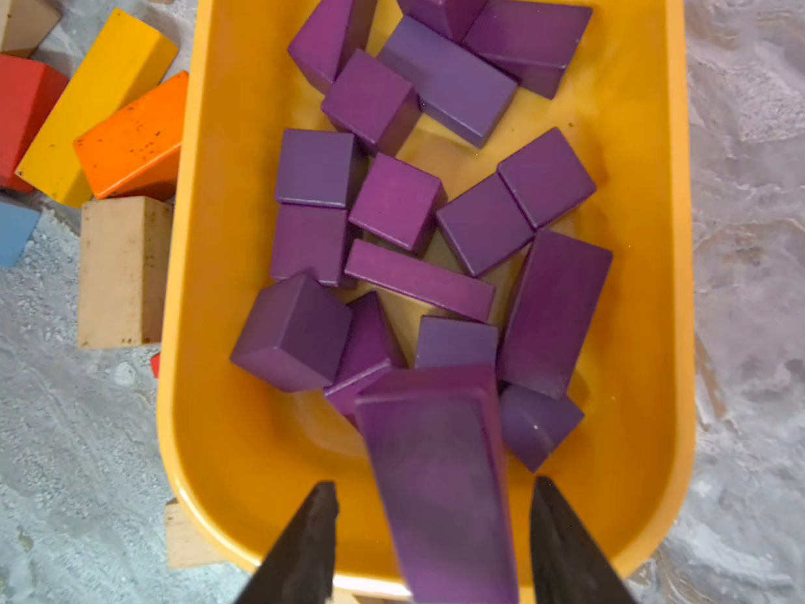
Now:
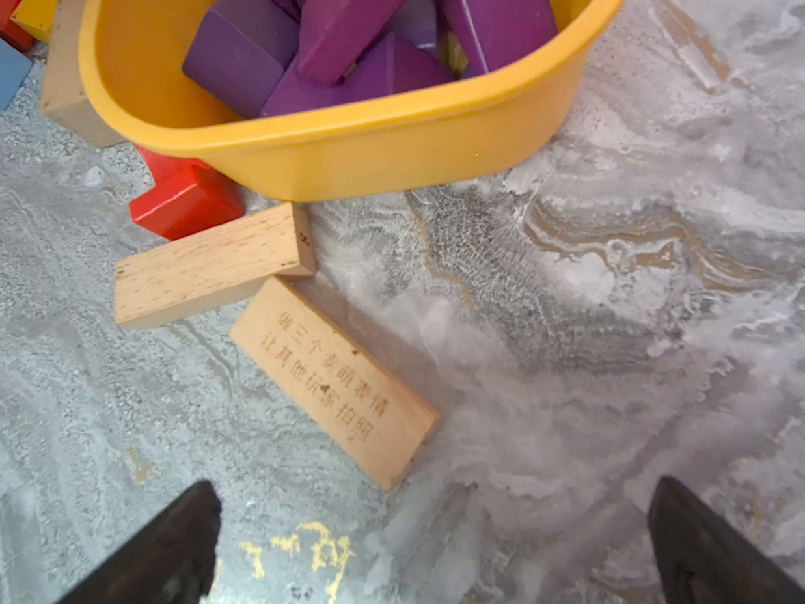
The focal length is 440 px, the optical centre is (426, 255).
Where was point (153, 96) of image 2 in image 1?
[220, 434]
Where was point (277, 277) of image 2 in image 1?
hidden
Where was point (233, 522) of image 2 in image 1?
out of view
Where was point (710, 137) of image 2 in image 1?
[697, 472]
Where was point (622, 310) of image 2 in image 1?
out of view
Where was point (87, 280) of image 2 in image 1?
[127, 488]
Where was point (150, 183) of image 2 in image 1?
hidden
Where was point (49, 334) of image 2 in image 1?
[93, 536]
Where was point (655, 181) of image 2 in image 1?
hidden
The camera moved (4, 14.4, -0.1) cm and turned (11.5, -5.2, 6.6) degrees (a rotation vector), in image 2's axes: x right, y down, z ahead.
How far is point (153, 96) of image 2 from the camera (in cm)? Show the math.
In image 1: (220, 434)
Lens distortion: small, but non-square pixels can throw off triangulation
Estimated depth ≈ 14.5 cm
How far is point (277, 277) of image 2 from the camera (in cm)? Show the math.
In image 1: hidden, so can't triangulate
Estimated depth ≈ 16.0 cm
